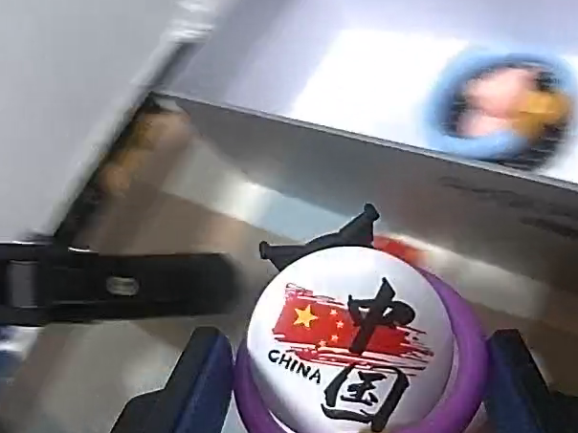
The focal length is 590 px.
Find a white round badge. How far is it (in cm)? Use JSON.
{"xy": [351, 342], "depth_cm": 11.2}
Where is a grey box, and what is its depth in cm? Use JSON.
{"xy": [303, 83], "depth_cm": 27.3}
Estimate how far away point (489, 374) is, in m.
0.106
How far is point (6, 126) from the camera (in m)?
0.883
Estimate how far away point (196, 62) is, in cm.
23.0
